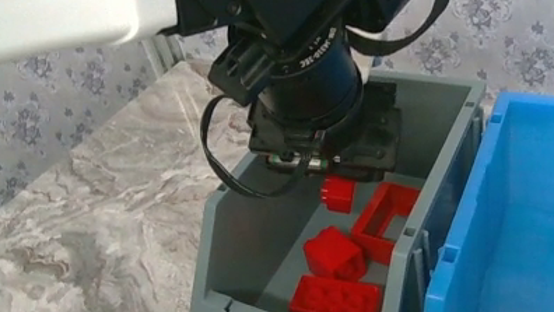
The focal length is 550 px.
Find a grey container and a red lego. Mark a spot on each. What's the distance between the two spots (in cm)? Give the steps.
Grey container: pixel (252, 263), depth ≈ 43.2 cm
Red lego: pixel (333, 256), depth ≈ 43.2 cm
Offset across the image ≈ 6.4 cm
Depth offset = 43.2 − 43.2 = 0.0 cm
Distance = √(offset across the image² + depth offset²) = √(6.4² + 0.0²) = 6.4 cm
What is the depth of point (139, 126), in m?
0.695
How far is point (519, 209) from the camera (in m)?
0.477
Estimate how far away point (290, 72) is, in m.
0.260
